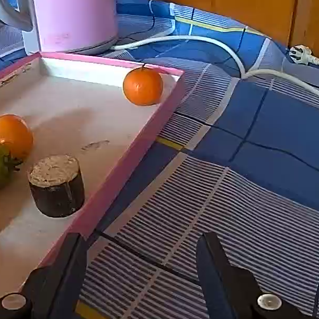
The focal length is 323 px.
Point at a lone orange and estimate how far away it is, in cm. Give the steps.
Position in the image: (142, 85)
Endpoints: (138, 105), (148, 67)
Span in the image = √((148 − 138)² + (105 − 67)²) = 39 px
True span ≈ 3.8 cm
Distance from the camera = focal length × true span / span in the image = 323 × 3.8 / 39 = 31.5 cm
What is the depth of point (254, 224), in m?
0.206
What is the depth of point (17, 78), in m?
0.343
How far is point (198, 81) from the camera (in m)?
0.356
